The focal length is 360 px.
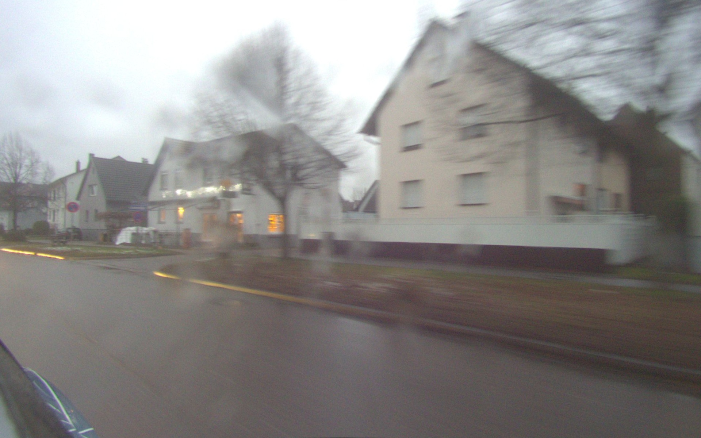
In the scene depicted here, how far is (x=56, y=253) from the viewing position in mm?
18793

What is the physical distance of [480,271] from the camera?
28.8 feet

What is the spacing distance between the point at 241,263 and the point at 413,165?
1013 cm

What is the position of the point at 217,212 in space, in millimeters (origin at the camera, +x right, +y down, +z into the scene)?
(-9550, -354, 27272)

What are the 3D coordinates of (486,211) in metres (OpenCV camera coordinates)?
(5.77, -0.24, 14.91)

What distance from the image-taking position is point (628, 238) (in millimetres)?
12617

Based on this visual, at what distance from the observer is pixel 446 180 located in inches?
643

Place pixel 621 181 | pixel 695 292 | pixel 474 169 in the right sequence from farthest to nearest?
pixel 621 181, pixel 474 169, pixel 695 292

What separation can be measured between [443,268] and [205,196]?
2297 centimetres

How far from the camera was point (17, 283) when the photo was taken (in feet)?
27.6

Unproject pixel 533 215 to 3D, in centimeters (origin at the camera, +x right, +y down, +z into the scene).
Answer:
(633, -8, 1225)

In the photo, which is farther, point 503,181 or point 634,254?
point 503,181

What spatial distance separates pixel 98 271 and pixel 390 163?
1324cm

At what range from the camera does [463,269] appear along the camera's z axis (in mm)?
8969

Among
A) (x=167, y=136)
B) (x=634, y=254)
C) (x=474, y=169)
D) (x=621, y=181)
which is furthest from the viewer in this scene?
(x=167, y=136)

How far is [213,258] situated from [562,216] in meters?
11.4

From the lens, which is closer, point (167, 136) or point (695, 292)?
point (695, 292)

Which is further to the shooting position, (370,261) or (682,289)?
(370,261)

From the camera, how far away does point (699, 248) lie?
14107 mm

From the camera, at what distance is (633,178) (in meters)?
25.1

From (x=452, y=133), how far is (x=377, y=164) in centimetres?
453

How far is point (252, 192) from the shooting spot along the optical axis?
25.0 m

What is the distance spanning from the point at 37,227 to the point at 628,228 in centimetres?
6321
